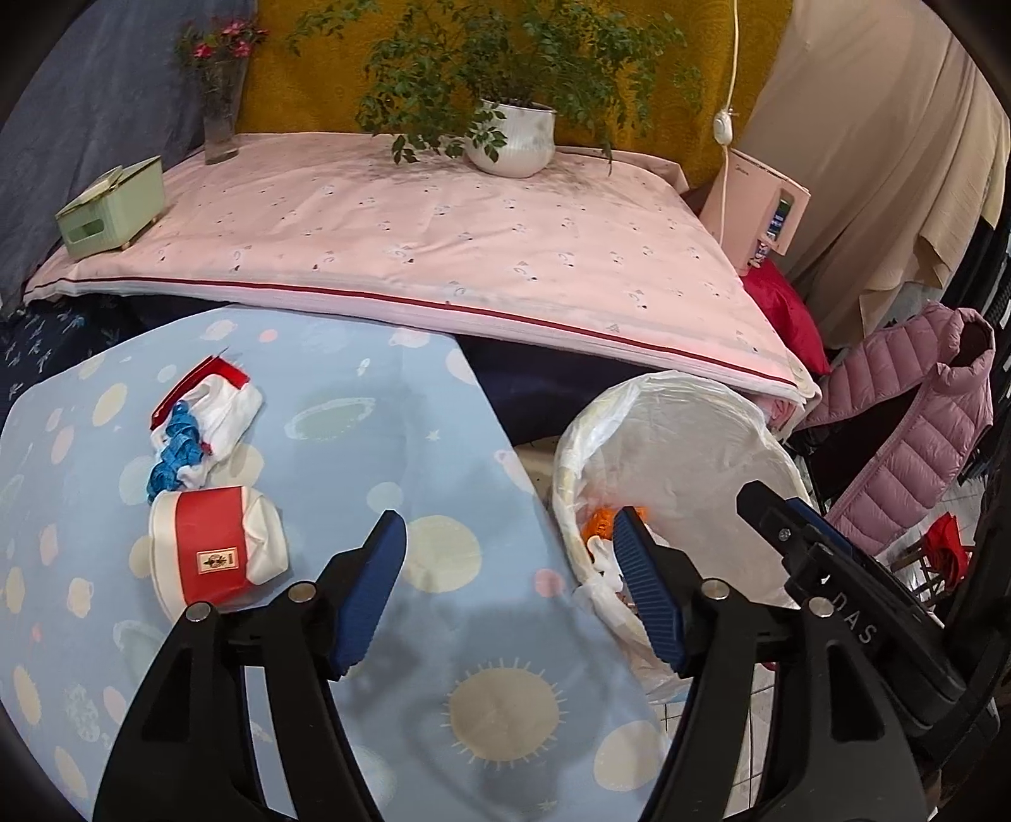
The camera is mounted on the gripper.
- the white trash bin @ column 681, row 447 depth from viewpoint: 38.3 centimetres
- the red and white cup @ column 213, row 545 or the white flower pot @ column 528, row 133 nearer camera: The red and white cup
